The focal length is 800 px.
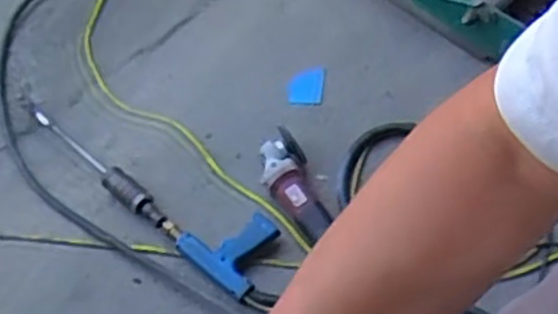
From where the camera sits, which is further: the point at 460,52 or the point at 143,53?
the point at 143,53

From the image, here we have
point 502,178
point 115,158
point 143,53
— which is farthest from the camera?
point 143,53

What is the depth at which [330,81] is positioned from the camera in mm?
1615

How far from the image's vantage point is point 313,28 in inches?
65.90

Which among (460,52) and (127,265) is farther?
(460,52)

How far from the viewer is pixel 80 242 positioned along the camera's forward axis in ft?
4.84

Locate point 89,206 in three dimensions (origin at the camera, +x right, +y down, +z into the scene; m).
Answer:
(-0.348, 0.093, 1.507)

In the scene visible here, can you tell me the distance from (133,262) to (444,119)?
1094 mm

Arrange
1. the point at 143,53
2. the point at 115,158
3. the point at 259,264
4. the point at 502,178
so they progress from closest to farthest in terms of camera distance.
the point at 502,178 → the point at 259,264 → the point at 115,158 → the point at 143,53

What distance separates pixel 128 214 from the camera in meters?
1.49

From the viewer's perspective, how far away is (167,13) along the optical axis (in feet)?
5.88

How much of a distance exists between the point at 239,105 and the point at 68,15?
46.0cm

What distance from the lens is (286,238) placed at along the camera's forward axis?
1.43m

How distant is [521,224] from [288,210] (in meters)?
1.04

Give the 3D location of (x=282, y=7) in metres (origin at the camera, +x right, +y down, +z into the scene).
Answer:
(0.009, -0.320, 1.729)

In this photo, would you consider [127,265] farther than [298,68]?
No

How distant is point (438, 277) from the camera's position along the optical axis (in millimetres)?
419

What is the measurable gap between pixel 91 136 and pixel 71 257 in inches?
10.10

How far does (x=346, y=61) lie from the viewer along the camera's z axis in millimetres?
1631

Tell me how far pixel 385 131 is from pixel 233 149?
29.6 cm

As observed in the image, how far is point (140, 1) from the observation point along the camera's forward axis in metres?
1.80

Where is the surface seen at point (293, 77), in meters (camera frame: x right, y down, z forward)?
(0.030, -0.159, 1.614)

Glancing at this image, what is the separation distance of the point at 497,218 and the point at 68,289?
1.15 m
